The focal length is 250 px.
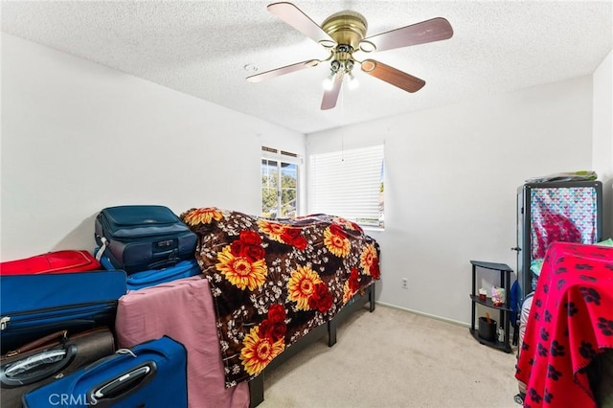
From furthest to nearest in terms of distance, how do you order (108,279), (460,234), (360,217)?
(360,217)
(460,234)
(108,279)

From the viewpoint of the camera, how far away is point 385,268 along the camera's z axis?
3184 millimetres

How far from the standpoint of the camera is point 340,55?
1434mm

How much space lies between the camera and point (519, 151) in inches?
93.0

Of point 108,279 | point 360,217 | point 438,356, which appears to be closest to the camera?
point 108,279

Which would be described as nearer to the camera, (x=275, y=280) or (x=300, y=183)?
(x=275, y=280)

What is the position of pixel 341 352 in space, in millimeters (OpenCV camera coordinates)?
(307, 1308, 2182)

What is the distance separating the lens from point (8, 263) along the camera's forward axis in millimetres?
1367

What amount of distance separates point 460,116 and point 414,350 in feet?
7.81

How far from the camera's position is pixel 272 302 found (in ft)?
5.65

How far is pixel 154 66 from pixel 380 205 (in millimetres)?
2745

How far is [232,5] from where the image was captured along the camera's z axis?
1.32 metres

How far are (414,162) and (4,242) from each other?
3514 mm

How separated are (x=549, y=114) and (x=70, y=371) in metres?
3.64

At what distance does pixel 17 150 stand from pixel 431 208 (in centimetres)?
350

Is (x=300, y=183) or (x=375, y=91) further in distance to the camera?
(x=300, y=183)

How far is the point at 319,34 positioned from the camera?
4.22 feet

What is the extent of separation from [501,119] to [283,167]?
2567mm

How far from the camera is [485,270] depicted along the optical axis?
2.56m

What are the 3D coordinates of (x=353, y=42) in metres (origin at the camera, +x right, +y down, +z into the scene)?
(0.28, -0.94, 1.44)

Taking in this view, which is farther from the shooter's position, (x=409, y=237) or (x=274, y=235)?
(x=409, y=237)

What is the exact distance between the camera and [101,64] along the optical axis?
6.10 ft

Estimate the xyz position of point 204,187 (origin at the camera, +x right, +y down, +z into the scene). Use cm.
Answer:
(-104, -17, 254)
